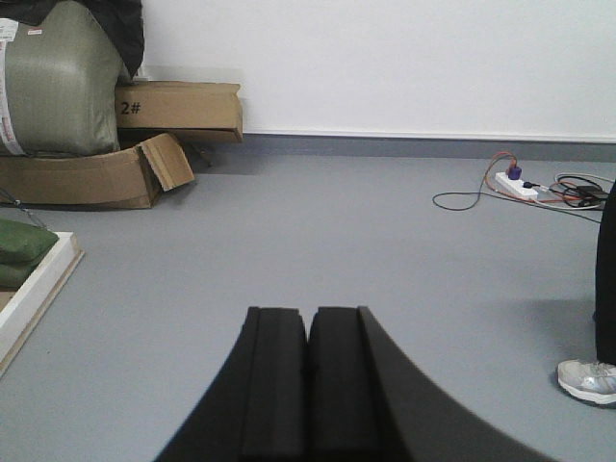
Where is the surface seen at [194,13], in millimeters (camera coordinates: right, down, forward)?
(-480, -859, 2052)

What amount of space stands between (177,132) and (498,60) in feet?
4.68

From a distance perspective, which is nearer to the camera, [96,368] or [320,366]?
[320,366]

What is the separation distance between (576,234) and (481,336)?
0.75 metres

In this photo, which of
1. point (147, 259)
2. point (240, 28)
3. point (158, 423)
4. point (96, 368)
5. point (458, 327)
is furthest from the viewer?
point (240, 28)

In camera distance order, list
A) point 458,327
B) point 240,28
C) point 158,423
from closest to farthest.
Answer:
point 158,423, point 458,327, point 240,28

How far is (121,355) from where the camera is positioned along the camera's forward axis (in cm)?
128.1

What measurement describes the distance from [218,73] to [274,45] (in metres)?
0.29

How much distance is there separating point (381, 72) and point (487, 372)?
54.87 inches

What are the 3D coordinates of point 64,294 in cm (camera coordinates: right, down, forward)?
(-74.8, 24.6, 148.3)

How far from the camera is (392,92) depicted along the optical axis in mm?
2211

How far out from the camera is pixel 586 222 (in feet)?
6.24

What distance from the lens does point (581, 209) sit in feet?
6.52

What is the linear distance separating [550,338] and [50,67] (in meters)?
1.84

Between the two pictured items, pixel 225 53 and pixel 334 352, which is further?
pixel 225 53

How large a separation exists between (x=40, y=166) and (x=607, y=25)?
233.9cm

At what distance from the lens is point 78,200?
1855mm

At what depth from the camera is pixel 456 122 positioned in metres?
2.29

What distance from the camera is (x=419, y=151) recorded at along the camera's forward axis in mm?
2365

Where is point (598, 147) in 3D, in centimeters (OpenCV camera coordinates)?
(140.6, -32.3, 232.4)

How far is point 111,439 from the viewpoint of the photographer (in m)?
1.08

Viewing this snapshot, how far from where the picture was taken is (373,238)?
178.3 cm

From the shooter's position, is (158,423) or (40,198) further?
(40,198)
